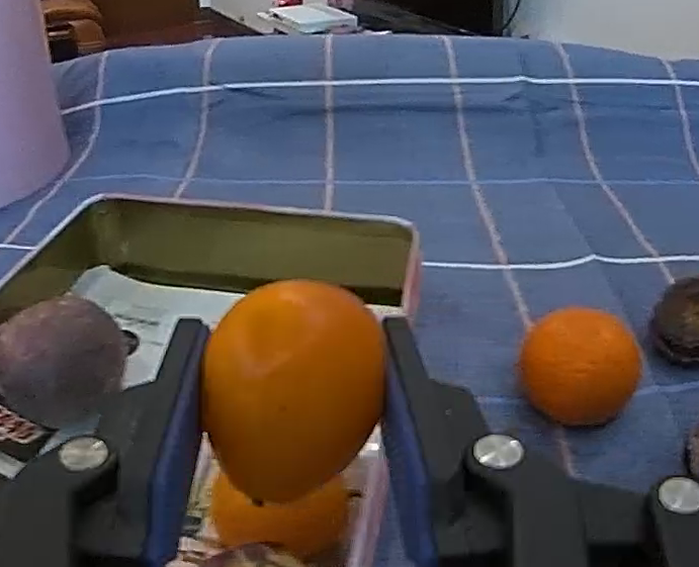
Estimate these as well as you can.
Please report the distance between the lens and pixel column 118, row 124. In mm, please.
The camera is 425 mm from pixel column 118, row 124.
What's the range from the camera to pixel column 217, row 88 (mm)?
The camera is 419 mm from pixel column 217, row 88.
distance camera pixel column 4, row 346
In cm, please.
The depth is 18.4 cm.
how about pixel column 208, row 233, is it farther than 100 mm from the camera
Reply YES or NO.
YES
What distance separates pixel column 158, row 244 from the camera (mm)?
It's roughly 277 mm from the lens.
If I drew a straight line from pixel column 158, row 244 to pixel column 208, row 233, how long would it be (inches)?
I get 1.1 in.
